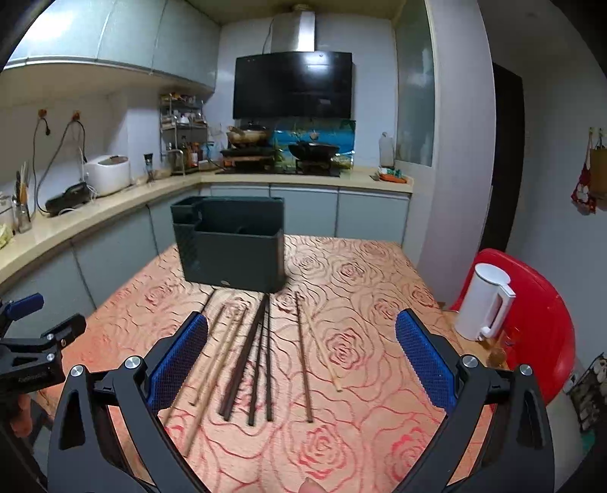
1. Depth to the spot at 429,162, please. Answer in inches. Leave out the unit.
34.5
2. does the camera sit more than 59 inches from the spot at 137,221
no
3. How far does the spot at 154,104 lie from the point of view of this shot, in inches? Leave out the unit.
43.4
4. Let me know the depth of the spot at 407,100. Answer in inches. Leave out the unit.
44.6
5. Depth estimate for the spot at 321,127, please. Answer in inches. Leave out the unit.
60.8
